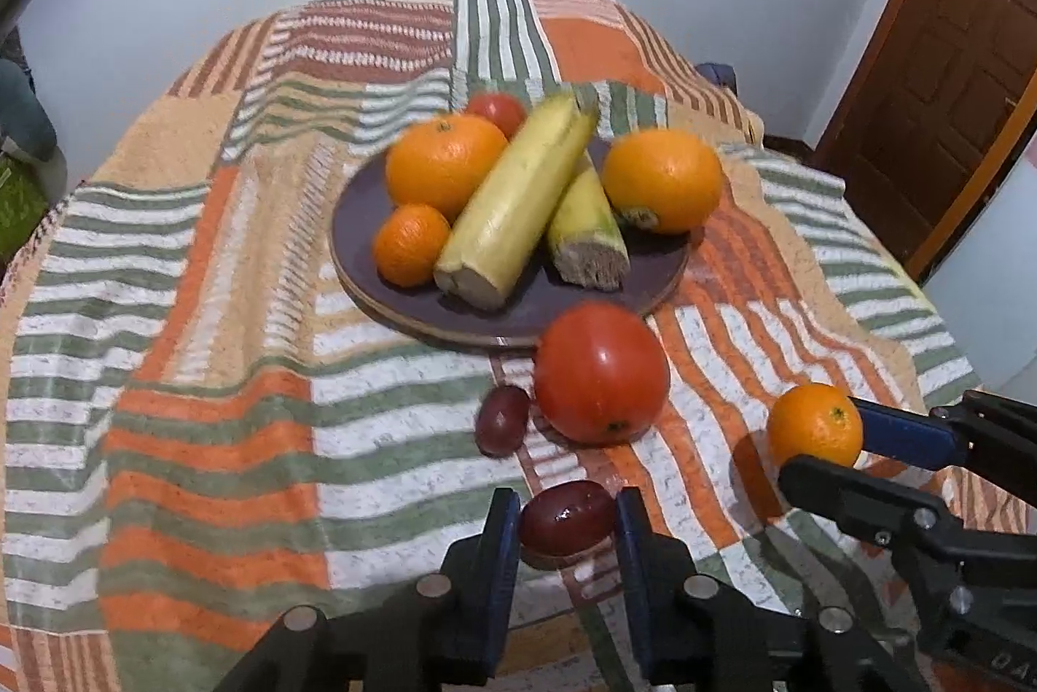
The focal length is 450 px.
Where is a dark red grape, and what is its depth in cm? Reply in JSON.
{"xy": [567, 516], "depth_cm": 12.3}
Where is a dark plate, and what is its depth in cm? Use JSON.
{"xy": [423, 307], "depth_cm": 18.4}
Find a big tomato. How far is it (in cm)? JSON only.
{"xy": [600, 372], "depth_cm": 14.0}
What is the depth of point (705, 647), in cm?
6.7
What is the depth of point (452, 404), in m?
0.164
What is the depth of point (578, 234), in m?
0.190
